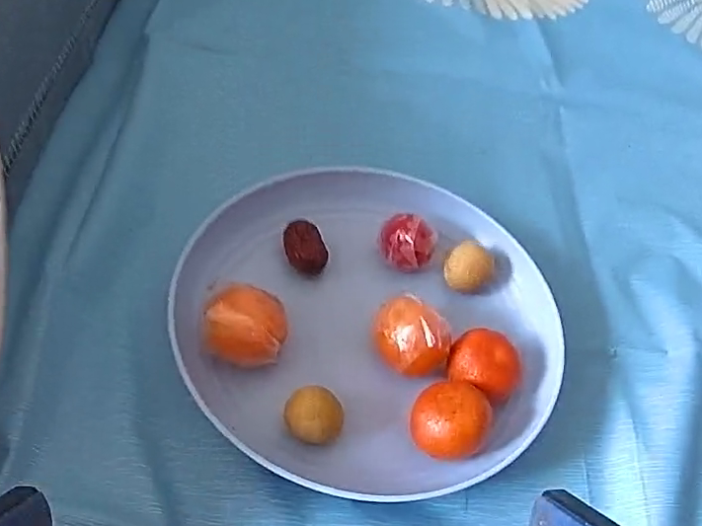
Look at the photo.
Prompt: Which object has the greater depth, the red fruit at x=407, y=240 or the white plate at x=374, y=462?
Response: The red fruit, I'd say.

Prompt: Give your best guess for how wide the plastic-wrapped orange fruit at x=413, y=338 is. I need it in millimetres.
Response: My estimate is 41 millimetres.

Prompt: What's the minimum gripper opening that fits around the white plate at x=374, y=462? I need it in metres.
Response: Something like 0.20 metres.

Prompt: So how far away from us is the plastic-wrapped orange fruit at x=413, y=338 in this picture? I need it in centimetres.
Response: Estimated at 35 centimetres.

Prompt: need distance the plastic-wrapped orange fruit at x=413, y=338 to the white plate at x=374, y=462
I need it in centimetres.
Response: About 6 centimetres apart.

